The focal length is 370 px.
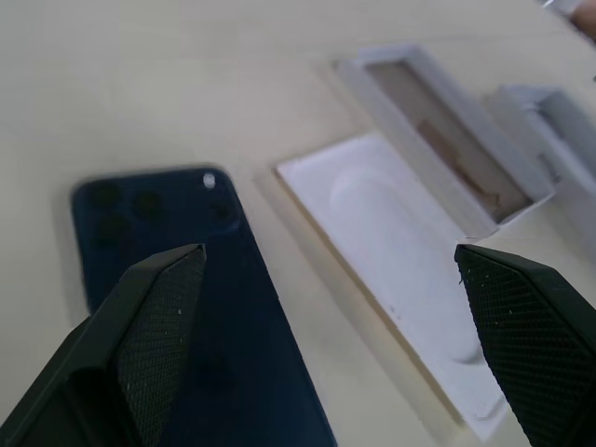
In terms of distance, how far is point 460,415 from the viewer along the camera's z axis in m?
0.176

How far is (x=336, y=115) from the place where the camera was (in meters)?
0.261

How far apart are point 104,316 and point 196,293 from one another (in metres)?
0.033

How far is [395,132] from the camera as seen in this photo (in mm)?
273

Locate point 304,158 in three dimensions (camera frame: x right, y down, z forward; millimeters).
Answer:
(3, -41, 228)

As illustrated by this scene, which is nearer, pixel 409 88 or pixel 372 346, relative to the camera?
pixel 372 346

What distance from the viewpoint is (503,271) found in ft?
0.265

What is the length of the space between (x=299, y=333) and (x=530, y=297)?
0.377ft

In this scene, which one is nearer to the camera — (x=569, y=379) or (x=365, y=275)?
(x=569, y=379)

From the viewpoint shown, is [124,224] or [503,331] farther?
[124,224]

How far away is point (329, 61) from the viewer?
0.291 meters

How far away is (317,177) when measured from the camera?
0.223 m

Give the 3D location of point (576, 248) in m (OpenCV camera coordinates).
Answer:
(0.211, 0.018, 0.276)

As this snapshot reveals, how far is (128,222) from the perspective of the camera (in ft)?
0.533

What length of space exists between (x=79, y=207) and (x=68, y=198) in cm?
1.5

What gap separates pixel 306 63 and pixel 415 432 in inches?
9.95

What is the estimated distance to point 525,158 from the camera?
314 mm

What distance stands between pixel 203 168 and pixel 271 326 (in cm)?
8.9

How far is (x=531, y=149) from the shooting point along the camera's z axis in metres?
0.316

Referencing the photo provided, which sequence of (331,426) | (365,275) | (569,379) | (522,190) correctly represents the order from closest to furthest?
1. (569,379)
2. (331,426)
3. (365,275)
4. (522,190)

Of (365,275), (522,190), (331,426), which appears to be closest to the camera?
(331,426)

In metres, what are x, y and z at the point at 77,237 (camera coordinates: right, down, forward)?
(-0.093, 0.005, 0.151)

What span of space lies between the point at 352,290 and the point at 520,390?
0.391 feet
